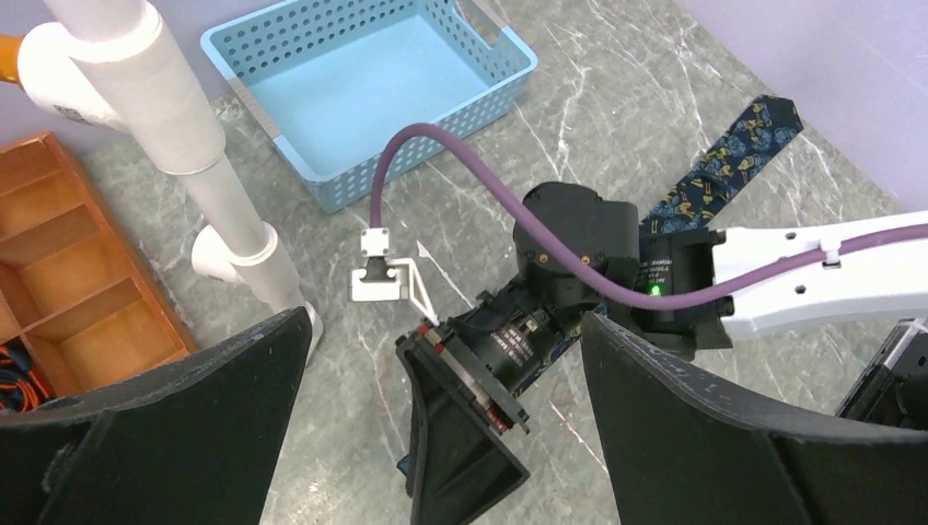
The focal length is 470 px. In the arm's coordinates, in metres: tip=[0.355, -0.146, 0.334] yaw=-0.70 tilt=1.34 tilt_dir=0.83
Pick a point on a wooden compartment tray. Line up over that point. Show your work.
Wooden compartment tray: at (88, 314)
Where the gripper would land: (415, 393)
Offset right in the image ~ -0.274 m
Offset up in the image ~ 0.086 m
Image right, in the arm's axes = (cos(yaw), sin(yaw)) = (cos(-0.70), sin(-0.70)) = (0.765, -0.644)
Image up, in the arm's axes = (-sin(yaw), cos(yaw)) = (0.644, 0.765)
Move = offset right * image right + offset up * image up = -0.274 * (0.765, -0.644) + 0.086 * (0.644, 0.765) = (-0.154, 0.242) m
Target = tip + move = (0.355, -0.146) + (-0.154, 0.242) = (0.201, 0.096) m
Distance to move = sqrt((-0.154)**2 + 0.242**2) = 0.287 m
Lined up before moving (within 0.02 m)? 0.287 >= 0.02, so no
